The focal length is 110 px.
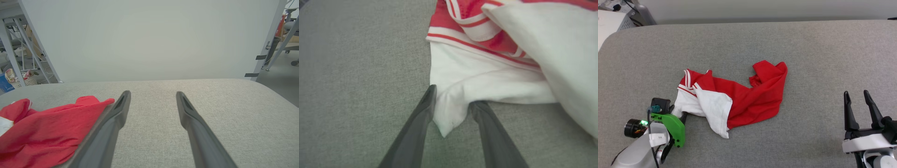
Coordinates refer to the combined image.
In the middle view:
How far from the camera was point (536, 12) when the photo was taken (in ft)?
0.249

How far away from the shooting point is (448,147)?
96mm

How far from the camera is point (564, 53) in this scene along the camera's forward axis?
2.78 inches

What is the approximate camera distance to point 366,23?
0.487ft

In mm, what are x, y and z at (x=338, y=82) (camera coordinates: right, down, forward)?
(-122, 2, 123)

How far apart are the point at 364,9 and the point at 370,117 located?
157mm

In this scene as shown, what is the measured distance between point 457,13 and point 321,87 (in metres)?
0.170

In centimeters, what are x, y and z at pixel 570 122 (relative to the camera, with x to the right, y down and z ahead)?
(10.9, 3.7, 9.5)

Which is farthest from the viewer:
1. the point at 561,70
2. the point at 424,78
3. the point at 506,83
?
the point at 424,78

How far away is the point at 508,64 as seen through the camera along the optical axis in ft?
0.351

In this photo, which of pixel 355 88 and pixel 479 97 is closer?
pixel 479 97

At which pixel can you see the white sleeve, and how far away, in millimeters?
(486, 79), 98 millimeters

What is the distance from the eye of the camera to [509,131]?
97mm

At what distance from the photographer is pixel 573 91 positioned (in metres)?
0.069

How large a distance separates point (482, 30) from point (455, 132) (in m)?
0.092

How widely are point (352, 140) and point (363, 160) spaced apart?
21 millimetres

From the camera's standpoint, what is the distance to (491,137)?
2.48 inches

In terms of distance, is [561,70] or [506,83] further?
[506,83]
